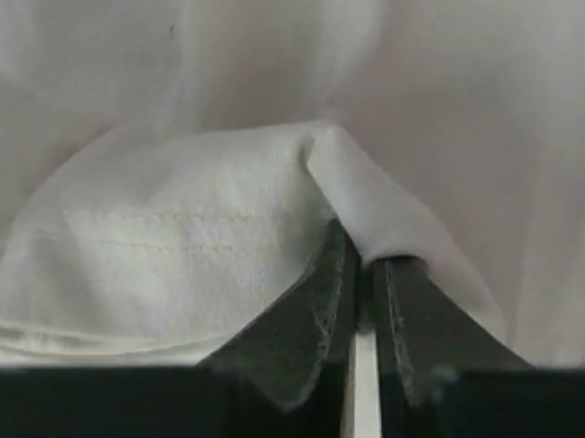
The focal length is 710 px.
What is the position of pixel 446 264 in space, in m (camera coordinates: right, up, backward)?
(0.028, -0.008, -0.129)

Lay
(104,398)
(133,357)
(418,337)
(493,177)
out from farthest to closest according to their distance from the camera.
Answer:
1. (493,177)
2. (133,357)
3. (418,337)
4. (104,398)

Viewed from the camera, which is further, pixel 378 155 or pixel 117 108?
pixel 117 108

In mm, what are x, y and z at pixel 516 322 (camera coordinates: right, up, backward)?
(59, -27, -186)

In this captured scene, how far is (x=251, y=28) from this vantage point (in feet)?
0.645

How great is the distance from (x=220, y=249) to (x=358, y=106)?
6.0cm

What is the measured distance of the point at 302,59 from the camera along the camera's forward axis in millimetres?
195

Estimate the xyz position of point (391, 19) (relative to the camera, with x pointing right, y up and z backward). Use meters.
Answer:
(0.025, 0.051, -0.175)

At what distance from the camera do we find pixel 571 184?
0.564 feet

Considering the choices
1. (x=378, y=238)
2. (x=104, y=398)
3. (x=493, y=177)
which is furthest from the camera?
(x=493, y=177)

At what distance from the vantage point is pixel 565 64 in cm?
16.4

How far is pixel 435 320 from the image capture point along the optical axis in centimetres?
9.3

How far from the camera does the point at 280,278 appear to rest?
14.3cm

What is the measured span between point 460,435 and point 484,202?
153 millimetres

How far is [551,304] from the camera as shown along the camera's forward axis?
183 millimetres

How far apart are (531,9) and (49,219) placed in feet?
0.393

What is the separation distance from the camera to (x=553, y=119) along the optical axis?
0.168m

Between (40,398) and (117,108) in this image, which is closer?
(40,398)

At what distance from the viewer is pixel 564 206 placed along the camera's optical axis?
6.85 inches

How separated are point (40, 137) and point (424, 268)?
10.4 cm

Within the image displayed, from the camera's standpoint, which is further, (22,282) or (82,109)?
(82,109)

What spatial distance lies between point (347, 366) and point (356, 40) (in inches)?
4.53

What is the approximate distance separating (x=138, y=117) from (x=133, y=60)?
19mm
